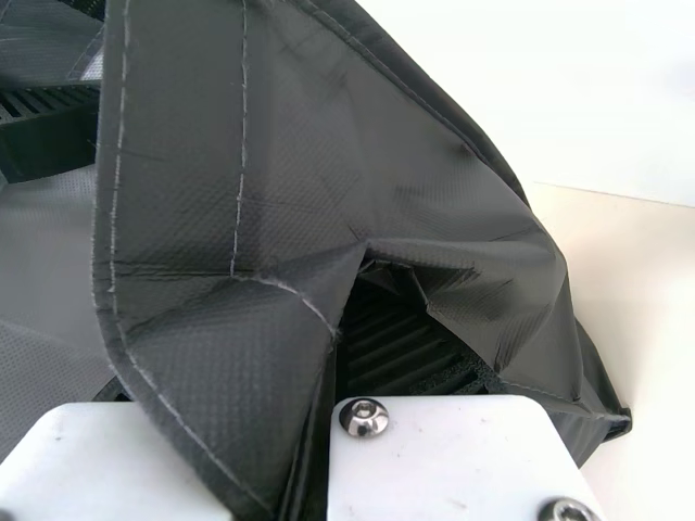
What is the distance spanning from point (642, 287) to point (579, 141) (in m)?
0.129

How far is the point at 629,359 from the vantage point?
327mm

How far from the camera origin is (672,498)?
0.282m

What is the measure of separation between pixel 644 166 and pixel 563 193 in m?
0.085

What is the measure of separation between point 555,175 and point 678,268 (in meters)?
0.128

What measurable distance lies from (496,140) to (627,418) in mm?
251

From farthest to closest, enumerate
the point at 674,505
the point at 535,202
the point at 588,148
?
1. the point at 535,202
2. the point at 588,148
3. the point at 674,505

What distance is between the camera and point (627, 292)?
347mm

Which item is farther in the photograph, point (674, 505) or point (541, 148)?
point (541, 148)

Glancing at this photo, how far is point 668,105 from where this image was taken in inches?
10.64

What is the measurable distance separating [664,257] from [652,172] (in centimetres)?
7.1

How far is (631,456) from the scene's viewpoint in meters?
0.302

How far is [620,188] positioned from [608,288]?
0.090 metres

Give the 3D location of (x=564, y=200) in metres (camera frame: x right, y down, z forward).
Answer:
(0.208, -0.057, 0.409)

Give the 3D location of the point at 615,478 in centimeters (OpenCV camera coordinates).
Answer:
(19.1, 15.6, 30.2)

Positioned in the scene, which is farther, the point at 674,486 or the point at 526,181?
the point at 526,181

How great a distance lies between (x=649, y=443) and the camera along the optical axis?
300 mm

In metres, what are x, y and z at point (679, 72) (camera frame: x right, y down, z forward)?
(0.193, -0.109, 0.246)

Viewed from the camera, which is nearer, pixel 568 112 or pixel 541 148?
pixel 568 112

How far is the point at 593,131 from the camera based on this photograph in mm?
324

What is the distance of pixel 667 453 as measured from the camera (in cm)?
29.3

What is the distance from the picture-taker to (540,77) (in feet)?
0.989

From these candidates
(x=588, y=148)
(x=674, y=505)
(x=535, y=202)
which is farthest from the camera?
(x=535, y=202)
